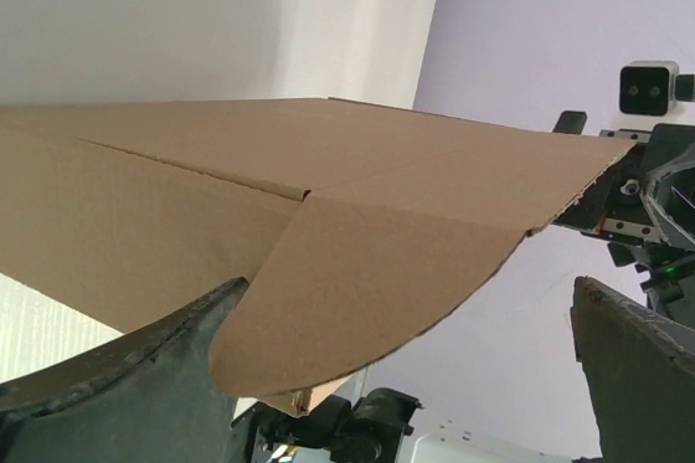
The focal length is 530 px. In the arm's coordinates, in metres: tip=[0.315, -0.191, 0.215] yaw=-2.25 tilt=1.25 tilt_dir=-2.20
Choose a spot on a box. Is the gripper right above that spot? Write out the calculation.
Box: at (363, 204)
Where the gripper would land: (74, 194)
Gap right in the picture: about 0.005 m
Gap up in the picture: about 0.022 m
Picture right, in the arm's axes = (cos(yaw), sin(yaw)) = (cos(-2.25), sin(-2.25)) = (-0.628, -0.778)
Picture up, in the arm's axes = (-sin(yaw), cos(yaw)) = (0.778, -0.628)
Move = gap right * picture right + gap up * picture up = 0.005 * (-0.628, -0.778) + 0.022 * (0.778, -0.628) = (0.014, -0.018) m
Goal = tip + move = (0.315, -0.191) + (0.014, -0.018) = (0.329, -0.209) m
Length of the move = sqrt(0.014^2 + (-0.018)^2) = 0.023 m
Lined up (within 0.02 m)? 0.023 >= 0.02, so no
